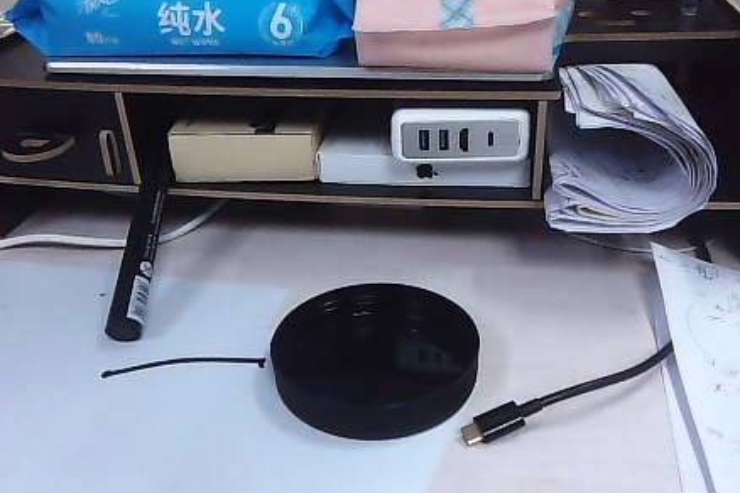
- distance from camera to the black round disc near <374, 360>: 37.1 centimetres
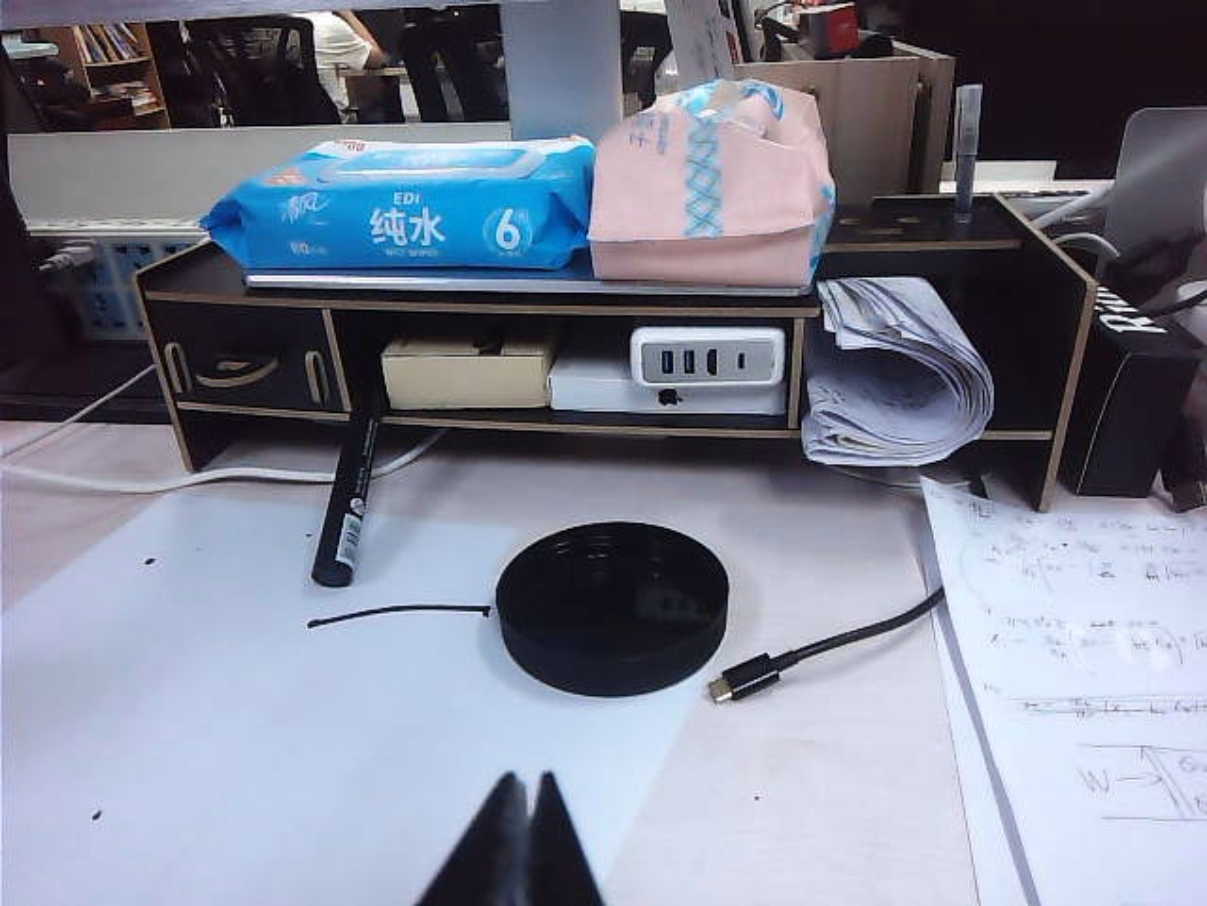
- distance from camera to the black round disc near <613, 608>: 37.2 centimetres
